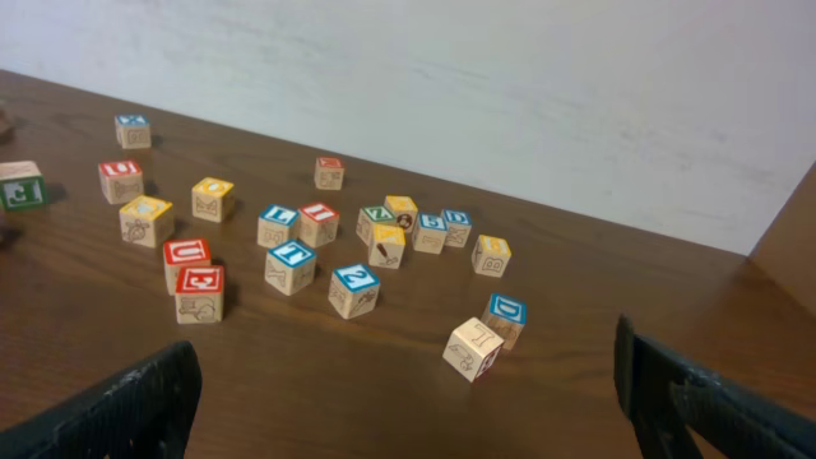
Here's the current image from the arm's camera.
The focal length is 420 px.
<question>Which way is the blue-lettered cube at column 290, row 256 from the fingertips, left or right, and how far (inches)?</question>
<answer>3.7 in left</answer>
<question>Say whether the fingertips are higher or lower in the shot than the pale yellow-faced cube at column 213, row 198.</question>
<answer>lower</answer>
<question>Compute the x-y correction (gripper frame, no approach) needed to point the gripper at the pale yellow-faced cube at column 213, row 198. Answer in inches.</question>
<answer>7.2 in left, 2.6 in down</answer>
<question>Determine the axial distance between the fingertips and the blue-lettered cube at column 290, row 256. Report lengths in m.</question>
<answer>about 0.225 m</answer>
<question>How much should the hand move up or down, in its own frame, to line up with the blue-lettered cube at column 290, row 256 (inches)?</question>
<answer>3.6 in down</answer>
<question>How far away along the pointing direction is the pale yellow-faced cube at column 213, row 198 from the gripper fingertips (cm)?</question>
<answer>about 29.5 cm</answer>
